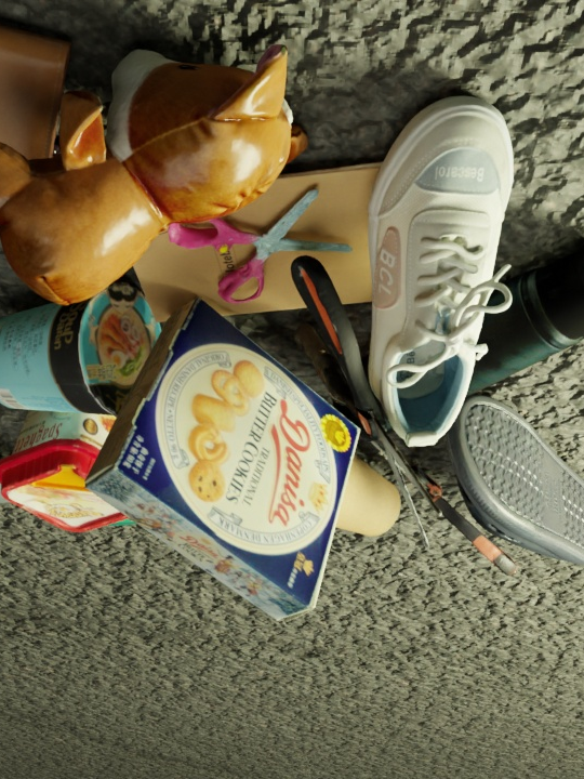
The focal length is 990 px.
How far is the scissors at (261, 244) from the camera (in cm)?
70.6
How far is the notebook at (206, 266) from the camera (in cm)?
72.3
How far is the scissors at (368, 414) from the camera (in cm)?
71.6
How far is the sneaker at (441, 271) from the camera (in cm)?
65.2
